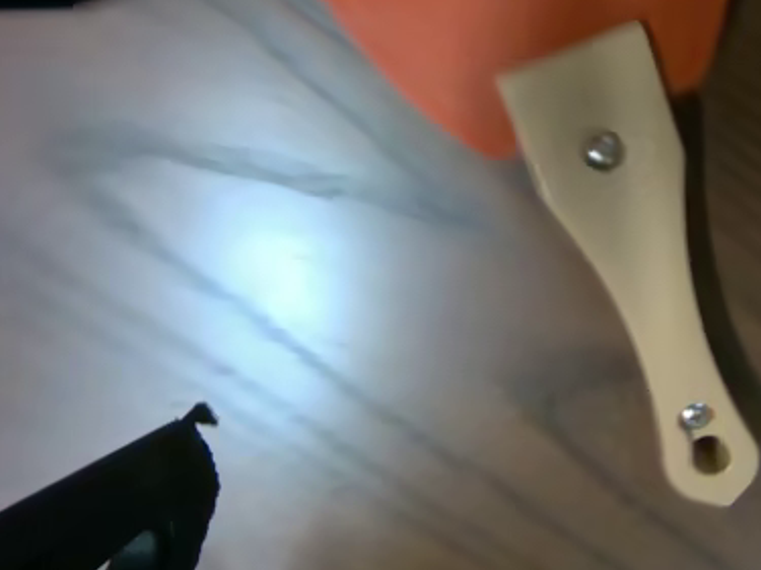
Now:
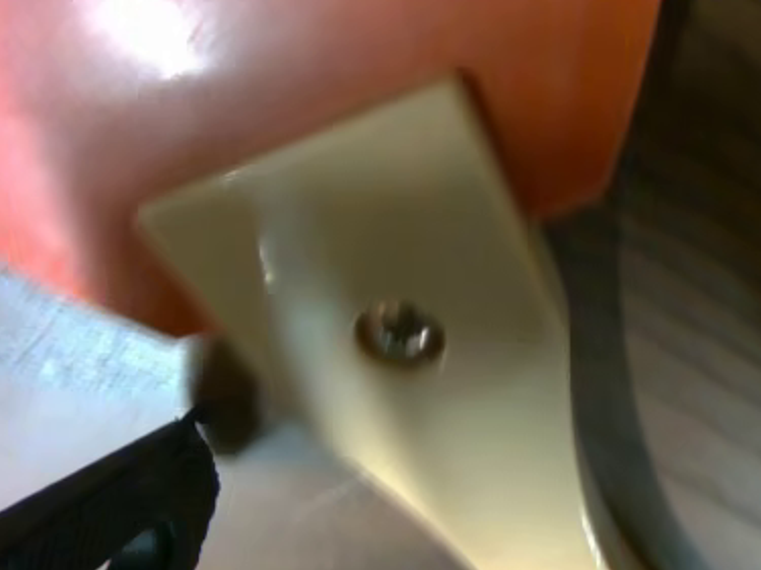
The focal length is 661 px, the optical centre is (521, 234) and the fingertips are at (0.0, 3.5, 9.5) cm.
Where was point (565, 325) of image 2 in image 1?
[680, 154]
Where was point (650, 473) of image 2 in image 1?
[721, 295]
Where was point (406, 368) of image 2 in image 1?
[604, 177]
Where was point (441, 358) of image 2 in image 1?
[621, 171]
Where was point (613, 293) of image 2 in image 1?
[701, 139]
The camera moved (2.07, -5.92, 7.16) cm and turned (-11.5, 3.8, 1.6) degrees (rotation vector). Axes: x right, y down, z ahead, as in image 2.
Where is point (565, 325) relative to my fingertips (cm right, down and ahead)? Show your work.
Match in image 1: (680, 154)
Lens distortion: small
With the camera's turn undone = (680, 154) rotated by (11.5, -3.8, -1.6) degrees = (636, 12)
Shift in y = 12 - 325 = -313 px
Pixels from centre = 12 - 234 = -222 px
Depth = (focal length × move down - pixels from centre × move ahead) / shift = (661 × (-5.92) - (-222) × 7.16) / (-313) = (-3913.12 - (-1589.52)) / (-313) = -2323.6 / (-313) = 7.4 cm
Right of the camera = (x - centre x) × depth / focal length = (565 - 521) × 7.4 / 661 = 0.5 cm
Down from the camera = (y - centre y) × depth / focal length = (325 - 234) × 7.4 / 661 = 1.0 cm
Offset = (right, down, depth) - fingertips = (0.5, 1.0, 7.4) - (0.0, 3.5, 9.5) = (0.5, -2.5, -2.1) cm
Between the fingers? no
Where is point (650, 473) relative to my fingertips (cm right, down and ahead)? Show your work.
Match in image 1: (721, 295)
Lens distortion: small
With the camera's turn undone = (721, 295) rotated by (11.5, -3.8, -1.6) degrees = (674, 157)
Shift in y = 157 - 473 = -316 px
Pixels from centre = 157 - 234 = -77 px
Depth = (focal length × move down - pixels from centre × move ahead) / shift = (661 × (-5.92) - (-77) × 7.16) / (-316) = (-3913.12 - (-551.32)) / (-316) = -3361.8 / (-316) = 10.6 cm
Right of the camera = (x - centre x) × depth / focal length = (650 - 521) × 10.6 / 661 = 2.1 cm
Down from the camera = (y - centre y) × depth / focal length = (473 - 234) × 10.6 / 661 = 3.8 cm
Offset = (right, down, depth) - fingertips = (2.1, 3.8, 10.6) - (0.0, 3.5, 9.5) = (2.1, 0.3, 1.1) cm
Between the fingers? maybe
